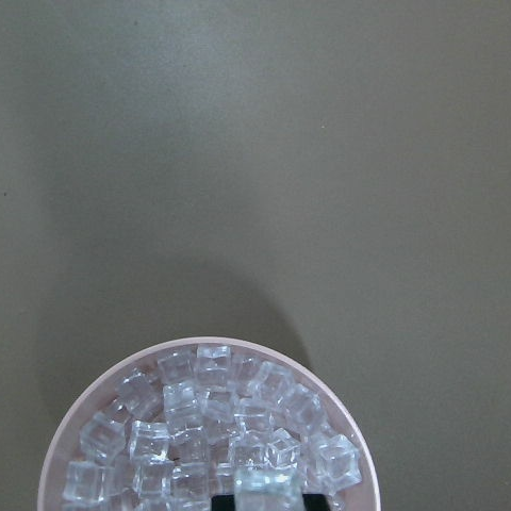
### Measured side to side, is the ice seen at 148,444 larger than 4 centimetres? Yes or no?
No

